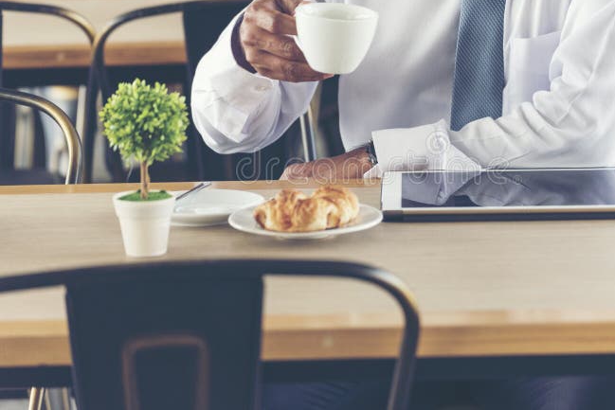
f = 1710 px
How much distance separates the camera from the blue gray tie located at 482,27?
2.3 m
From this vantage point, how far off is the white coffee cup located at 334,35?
1.8 m
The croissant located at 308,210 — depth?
1.8 m
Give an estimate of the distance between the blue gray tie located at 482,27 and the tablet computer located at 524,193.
0.4 m
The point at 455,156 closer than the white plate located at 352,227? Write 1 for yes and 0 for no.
0
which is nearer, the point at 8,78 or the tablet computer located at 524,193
the tablet computer located at 524,193
